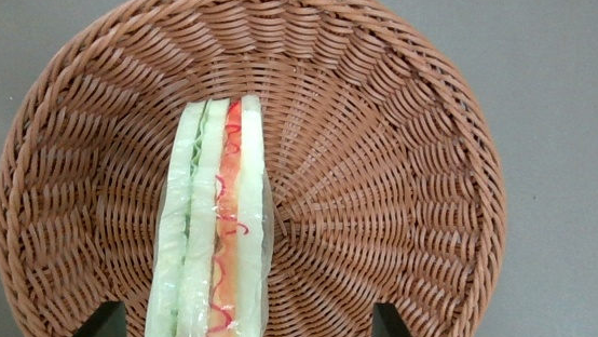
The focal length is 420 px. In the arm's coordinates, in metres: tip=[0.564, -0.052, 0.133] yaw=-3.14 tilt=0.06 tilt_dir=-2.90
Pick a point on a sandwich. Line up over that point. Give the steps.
Sandwich: at (209, 245)
Spot straight below the gripper: (252, 285)
Error right in the image ≈ -0.020 m
Error up in the image ≈ 0.015 m
Image right, in the arm's axes = (cos(yaw), sin(yaw)) = (cos(-3.14), sin(-3.14)) = (-1.000, -0.002)
Image up, in the arm's axes = (-sin(yaw), cos(yaw)) = (0.002, -1.000)
Move = error right * image right + error up * image up = -0.020 * (-1.000, -0.002) + 0.015 * (0.002, -1.000) = (0.020, -0.015) m
New position = tip + move = (0.564, -0.052) + (0.020, -0.015) = (0.584, -0.067) m
Length of the move = sqrt(0.020^2 + (-0.015)^2) = 0.025 m
Lined up before the move (within 0.02 m)? 0.025 >= 0.02, so no
